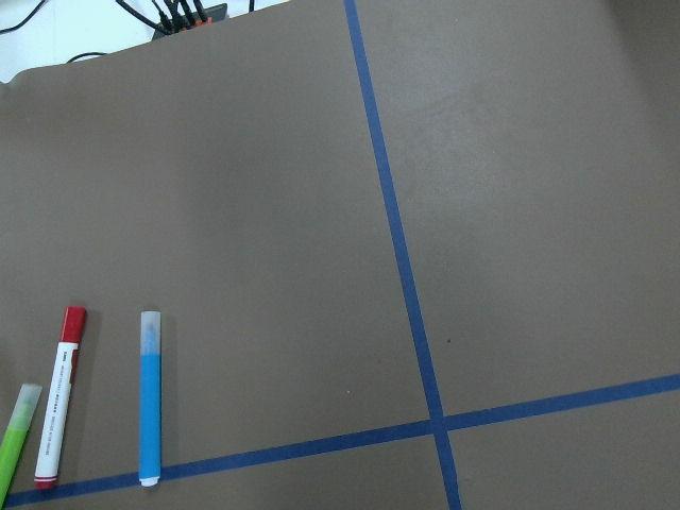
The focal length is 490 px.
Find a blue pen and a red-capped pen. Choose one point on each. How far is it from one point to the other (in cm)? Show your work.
Blue pen: at (150, 398), depth ≈ 38.9 cm
Red-capped pen: at (57, 409), depth ≈ 39.7 cm
Gap across the image ≈ 7.9 cm
Depth gap = 39.7 - 38.9 = 0.8 cm
Distance = √(gap across the image² + depth gap²) = √(7.9² + 0.8²) = 7.9 cm
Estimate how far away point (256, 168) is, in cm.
43.4
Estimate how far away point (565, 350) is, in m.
0.355
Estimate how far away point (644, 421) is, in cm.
33.6
